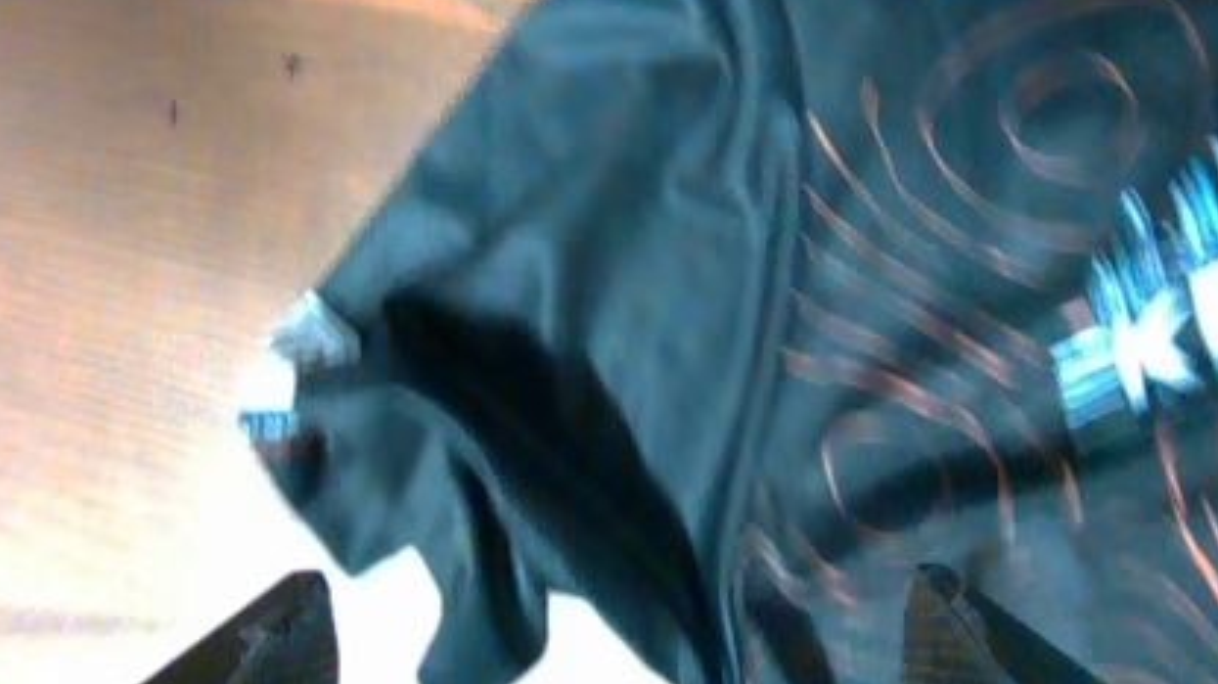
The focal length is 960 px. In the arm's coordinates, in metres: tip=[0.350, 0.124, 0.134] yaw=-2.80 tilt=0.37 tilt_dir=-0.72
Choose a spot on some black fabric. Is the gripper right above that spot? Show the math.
Black fabric: pixel (911, 22)
Spot straight below the gripper: (725, 378)
Offset right in the image ~ 0.040 m
Offset up in the image ~ 0.083 m
Image right, in the arm's axes = (cos(yaw), sin(yaw)) = (cos(-2.80), sin(-2.80)) = (-0.942, -0.335)
Image up, in the arm's axes = (-sin(yaw), cos(yaw)) = (0.335, -0.942)
Move = offset right * image right + offset up * image up = 0.040 * (-0.942, -0.335) + 0.083 * (0.335, -0.942) = (-0.010, -0.092) m
Goal = tip + move = (0.350, 0.124) + (-0.010, -0.092) = (0.340, 0.032) m
Length of the move = sqrt((-0.010)**2 + (-0.092)**2) = 0.093 m
Lined up (within 0.02 m)? 0.093 >= 0.02, so no
